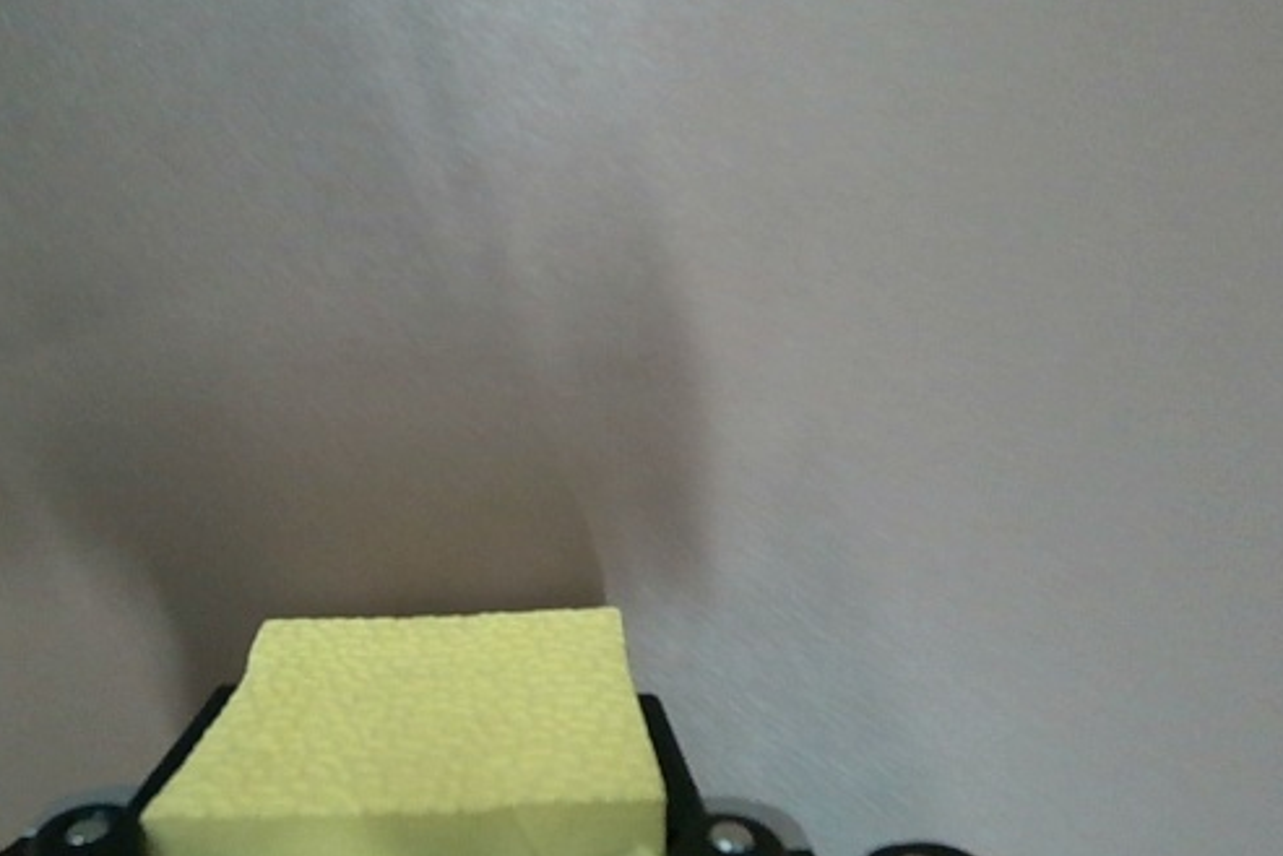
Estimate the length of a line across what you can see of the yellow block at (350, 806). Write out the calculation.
Actual span: about 6.1 cm
Edge pixels: (149, 806), (662, 806)
Span in pixels = 662 - 149 = 513 px
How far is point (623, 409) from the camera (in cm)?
17.0
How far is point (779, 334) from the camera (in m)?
0.167
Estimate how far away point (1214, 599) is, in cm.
17.3
